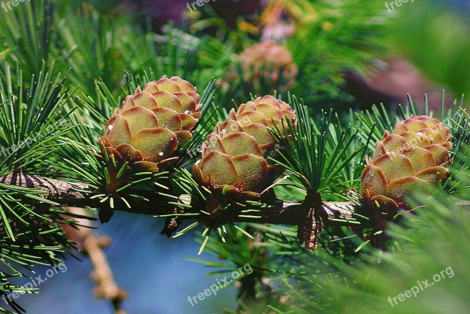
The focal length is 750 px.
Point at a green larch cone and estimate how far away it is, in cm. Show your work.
Pixel: (153, 124)
Endpoints: (110, 174), (195, 87)
Size in the image = √((195 − 110)² + (174 − 87)²) = 122 px
True size ≈ 2.9 cm
Distance from the camera = focal length × true size / size in the image = 750 × 2.9 / 122 = 17.8 cm
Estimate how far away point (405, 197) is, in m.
0.173
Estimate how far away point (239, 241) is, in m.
0.239
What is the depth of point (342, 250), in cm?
20.9
